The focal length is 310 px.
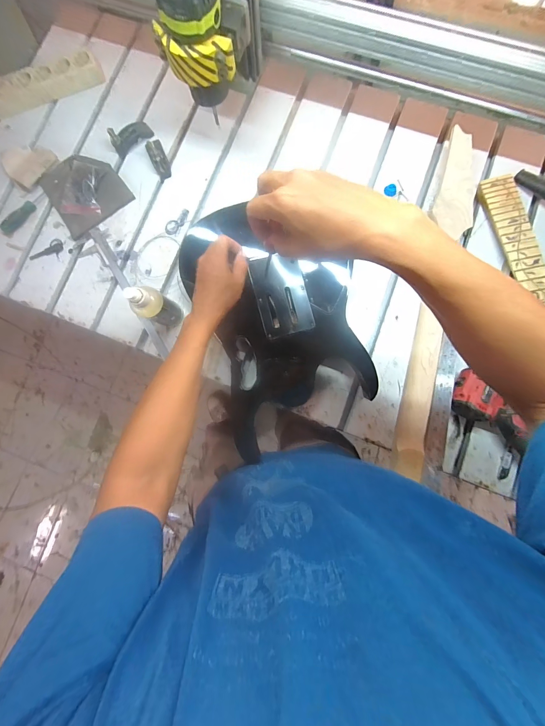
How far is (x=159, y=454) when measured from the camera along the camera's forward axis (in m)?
0.355

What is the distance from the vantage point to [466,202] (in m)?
0.564

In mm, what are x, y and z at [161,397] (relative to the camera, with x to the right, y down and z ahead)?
(-135, 36, 376)

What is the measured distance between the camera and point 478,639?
0.651 ft

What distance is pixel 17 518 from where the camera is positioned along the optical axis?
1381mm

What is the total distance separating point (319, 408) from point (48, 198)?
705mm

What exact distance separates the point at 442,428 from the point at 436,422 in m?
0.012

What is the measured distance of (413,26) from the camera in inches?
16.62

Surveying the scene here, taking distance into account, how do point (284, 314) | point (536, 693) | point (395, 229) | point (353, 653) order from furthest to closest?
1. point (284, 314)
2. point (395, 229)
3. point (353, 653)
4. point (536, 693)

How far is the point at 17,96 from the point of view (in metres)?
0.587

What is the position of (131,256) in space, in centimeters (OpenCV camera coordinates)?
(-28.9, -22.4, 60.5)

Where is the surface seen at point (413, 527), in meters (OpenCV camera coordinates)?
(0.126, 0.144, 0.307)

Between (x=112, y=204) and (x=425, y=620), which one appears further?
(x=112, y=204)

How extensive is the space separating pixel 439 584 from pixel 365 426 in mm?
358

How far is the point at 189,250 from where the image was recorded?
0.540 metres

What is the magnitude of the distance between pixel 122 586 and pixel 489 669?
23.2cm

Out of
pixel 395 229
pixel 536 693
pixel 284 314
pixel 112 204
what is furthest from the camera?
pixel 112 204

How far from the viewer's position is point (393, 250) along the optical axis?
24.6 centimetres

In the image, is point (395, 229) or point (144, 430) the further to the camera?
point (144, 430)

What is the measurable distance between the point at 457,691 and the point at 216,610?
14.7 cm

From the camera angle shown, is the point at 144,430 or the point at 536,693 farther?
the point at 144,430

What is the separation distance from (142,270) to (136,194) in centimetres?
16.7

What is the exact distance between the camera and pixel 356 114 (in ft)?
2.001
